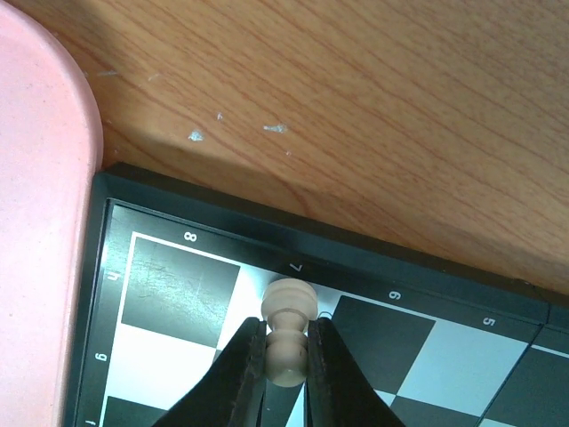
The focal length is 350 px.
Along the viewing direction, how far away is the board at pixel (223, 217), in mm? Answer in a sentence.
Measured from the camera, the board at pixel (223, 217) is 99 mm away.
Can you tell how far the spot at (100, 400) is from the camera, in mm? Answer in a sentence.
Looking through the camera, the spot at (100, 400) is about 122 mm away.
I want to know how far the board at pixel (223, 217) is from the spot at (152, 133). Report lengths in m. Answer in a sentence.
The estimated distance from the spot at (152, 133) to the board at pixel (223, 217) is 0.036 m.
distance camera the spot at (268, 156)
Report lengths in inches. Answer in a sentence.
From where the picture was taken, the spot at (268, 156) is about 4.3 in away.
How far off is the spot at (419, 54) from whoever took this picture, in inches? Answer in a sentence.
In camera coordinates, the spot at (419, 54) has a depth of 3.9 in.
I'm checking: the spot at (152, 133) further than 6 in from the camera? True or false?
False.
